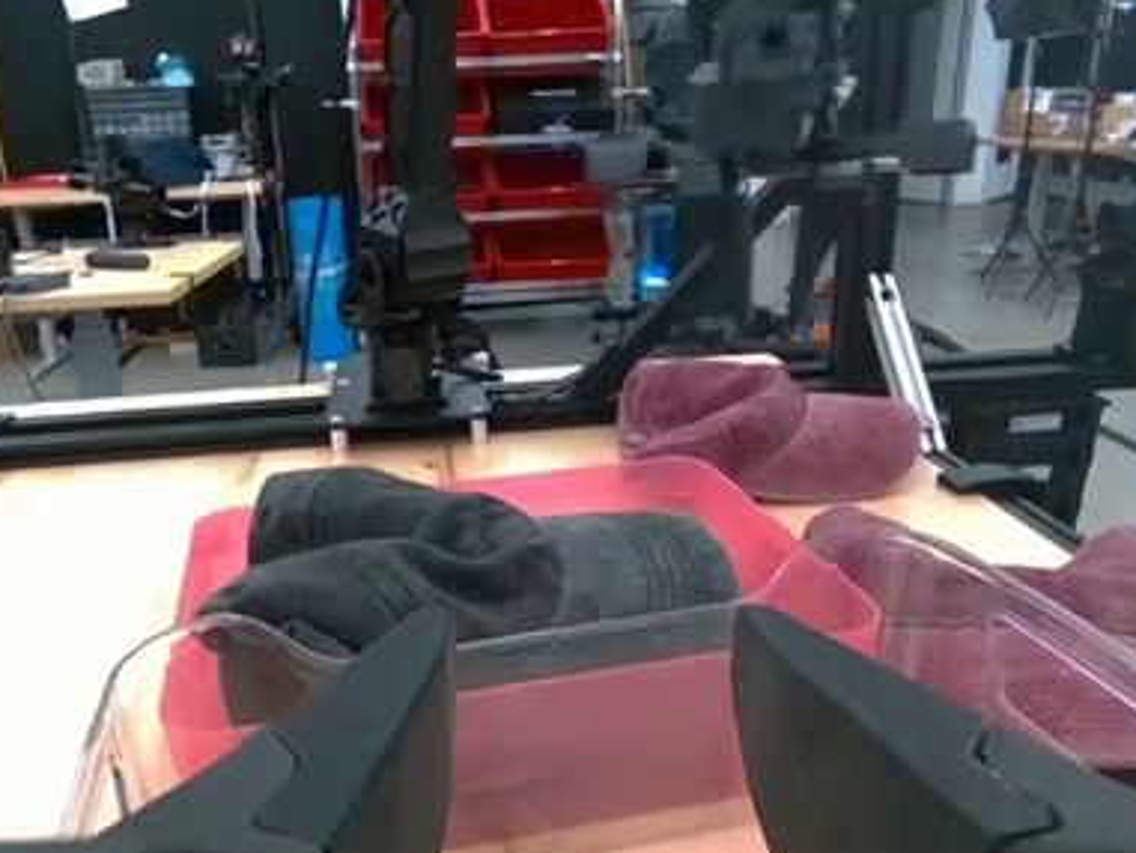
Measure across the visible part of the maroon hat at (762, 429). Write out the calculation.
Actual size: about 19.4 cm
Endpoints: (625, 390), (909, 472)
Size in the image = sqrt((909 - 625)^2 + (472 - 390)^2) = 296 px
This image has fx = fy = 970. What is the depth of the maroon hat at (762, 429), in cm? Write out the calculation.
Depth = focal length * actual size / size in the image = 970 * 19.4 / 296 = 63.6 cm
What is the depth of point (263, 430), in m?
0.760
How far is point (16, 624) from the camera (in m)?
0.511
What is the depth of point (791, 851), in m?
0.089
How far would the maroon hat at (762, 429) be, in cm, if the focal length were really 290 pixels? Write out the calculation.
Depth = focal length * actual size / size in the image = 290 * 19.4 / 296 = 19.0 cm
